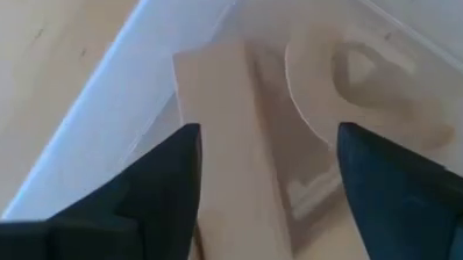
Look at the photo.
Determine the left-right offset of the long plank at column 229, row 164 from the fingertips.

0.5 inches left

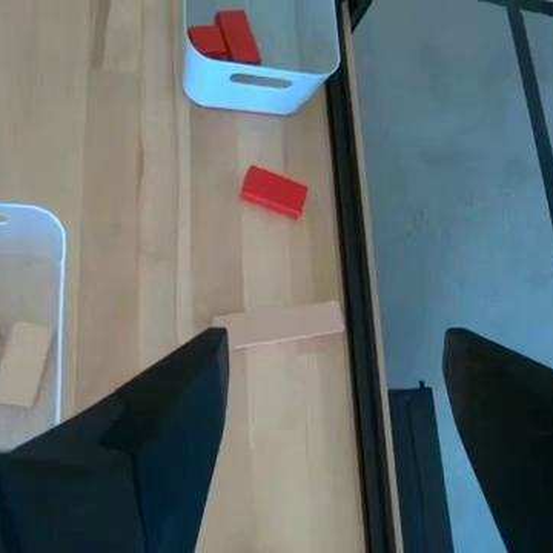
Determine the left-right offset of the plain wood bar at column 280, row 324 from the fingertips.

0.5 inches left

